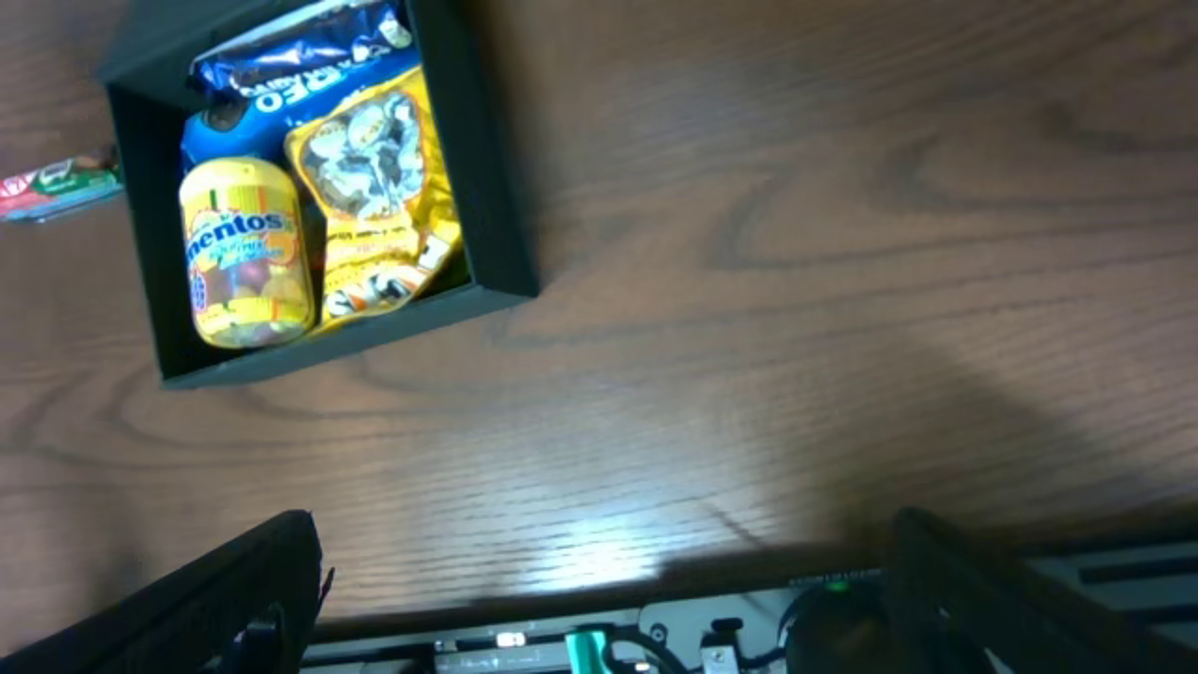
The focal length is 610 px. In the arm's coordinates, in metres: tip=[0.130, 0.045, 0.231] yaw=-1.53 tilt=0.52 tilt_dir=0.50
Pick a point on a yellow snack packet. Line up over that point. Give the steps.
Yellow snack packet: at (364, 152)
Spot straight below the gripper: (707, 414)
Gap right in the picture ≈ -0.176 m
Gap up in the picture ≈ 0.138 m
Picture right, in the arm's axes = (cos(yaw), sin(yaw)) = (cos(-1.53), sin(-1.53)) = (0.041, -0.999)
Picture up, in the arm's axes = (-sin(yaw), cos(yaw)) = (0.999, 0.041)
Move = gap right × picture right + gap up × picture up = -0.176 × (0.041, -0.999) + 0.138 × (0.999, 0.041) = (0.131, 0.181) m
Goal = tip + move = (0.130, 0.045) + (0.131, 0.181) = (0.261, 0.226) m
Length of the move = √(0.131² + 0.181²) = 0.223 m
Lined up before the move (within 0.02 m)? 0.223 ≥ 0.02, so no
